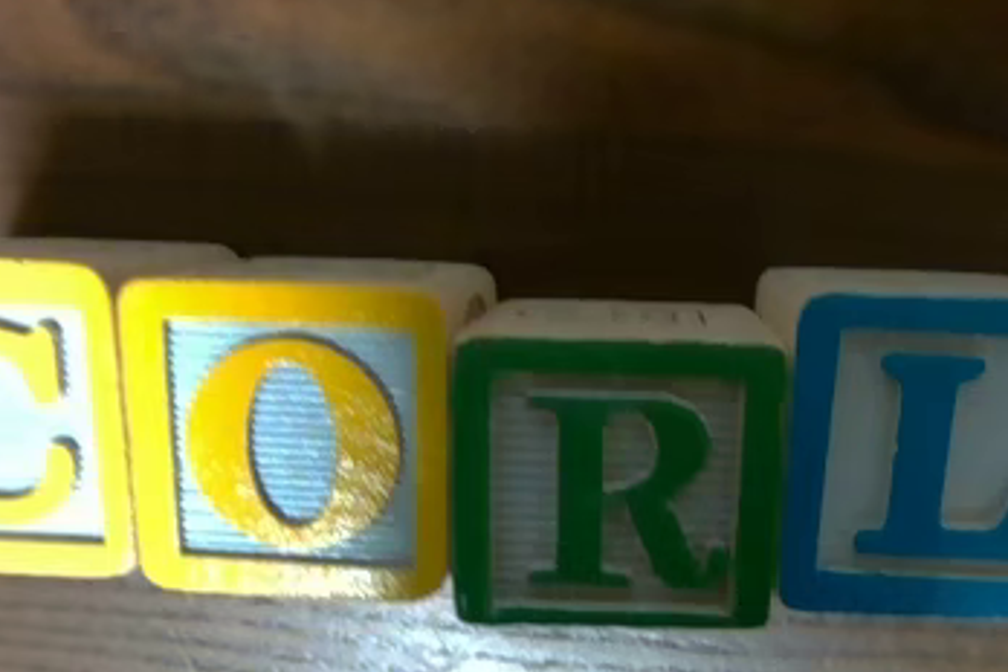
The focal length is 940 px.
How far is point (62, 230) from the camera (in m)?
0.111
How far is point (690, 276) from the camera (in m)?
0.111
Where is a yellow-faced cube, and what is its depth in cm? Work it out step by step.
Position in the image: (282, 346)
Edge pixels: (131, 423), (446, 432)
Size in pixels = sqrt((446 - 131)^2 + (432 - 423)^2) = 315 px
True size: about 2.9 cm
Distance from the camera = focal length * true size / size in pixels = 940 * 2.9 / 315 = 8.7 cm
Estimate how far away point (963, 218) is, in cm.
10.8
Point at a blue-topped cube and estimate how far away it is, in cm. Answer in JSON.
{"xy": [963, 372], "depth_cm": 8.2}
